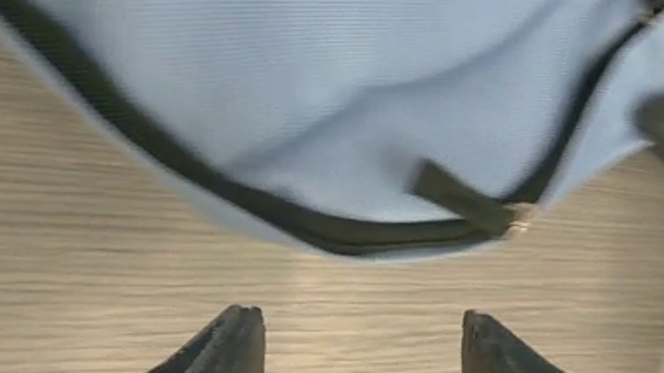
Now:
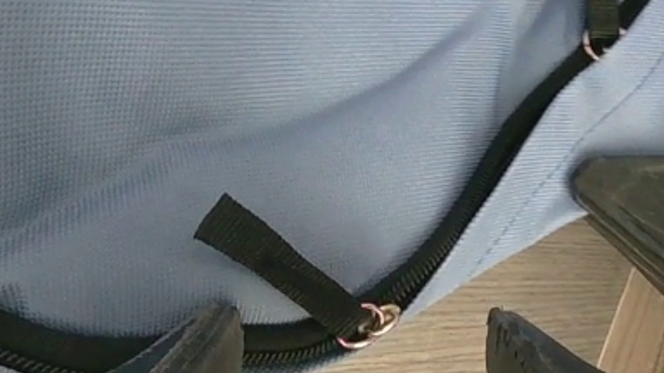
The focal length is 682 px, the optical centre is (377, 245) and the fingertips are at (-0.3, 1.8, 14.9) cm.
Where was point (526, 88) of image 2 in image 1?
[605, 50]
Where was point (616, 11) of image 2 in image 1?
out of view
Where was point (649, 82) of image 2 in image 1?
out of view
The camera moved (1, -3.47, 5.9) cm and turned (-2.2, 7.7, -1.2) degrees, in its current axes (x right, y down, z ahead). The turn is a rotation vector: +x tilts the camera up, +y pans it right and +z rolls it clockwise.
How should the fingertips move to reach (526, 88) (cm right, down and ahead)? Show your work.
Same point in image 1: (605, 50)
Lens distortion: small
Corrected for the turn = (605, 50) rotated by (2.2, -7.7, 1.2) degrees = (513, 33)
Parallax in y = 33 - 88 = -55 px
Pixels from centre = 33 - 245 = -212 px
Depth = (focal length * move down - pixels from centre * move ahead) / parallax = (682 * (-3.47) - (-212) * 5.9) / (-55) = (-2366.54 - (-1250.8)) / (-55) = -1115.74 / (-55) = 20.3 cm
Right of the camera = (x - centre x) * depth / focal length = (526 - 377) * 20.3 / 682 = 4.4 cm
Down from the camera = (y - centre y) * depth / focal length = (88 - 245) * 20.3 / 682 = -4.7 cm
From the fingertips = (right, down, depth) - fingertips = (4.4, -4.7, 20.3) - (-0.3, 1.8, 14.9) = (4.7, -6.5, 5.4) cm
Between the fingers? no
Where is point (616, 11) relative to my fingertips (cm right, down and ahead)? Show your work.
Same point in image 1: out of view, so can't triangulate
Depth by eye ≈ 20.0 cm
Right of the camera = (x - centre x) * depth / focal length = (616 - 377) * 20.0 / 682 = 7.0 cm
Down from the camera = (y - centre y) * depth / focal length = (11 - 245) * 20.0 / 682 = -6.9 cm
From the fingertips = (right, down, depth) - fingertips = (7.0, -6.9, 20.0) - (-0.3, 1.8, 14.9) = (7.3, -8.7, 5.1) cm
Between the fingers? no
